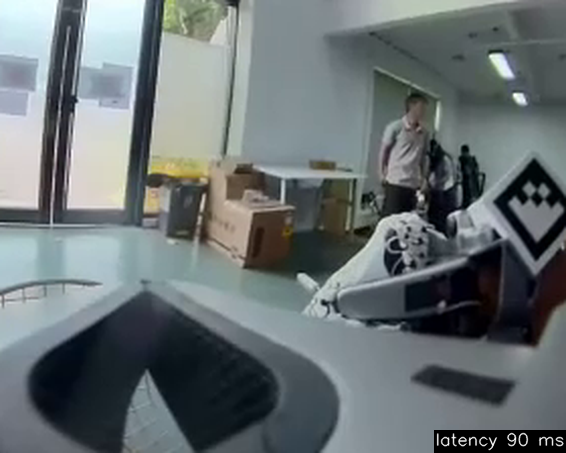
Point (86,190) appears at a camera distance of 2.31 meters.
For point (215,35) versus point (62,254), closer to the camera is point (62,254).
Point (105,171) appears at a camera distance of 2.38 meters.
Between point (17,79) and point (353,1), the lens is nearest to point (17,79).
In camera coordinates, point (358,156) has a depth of 4.44 meters.
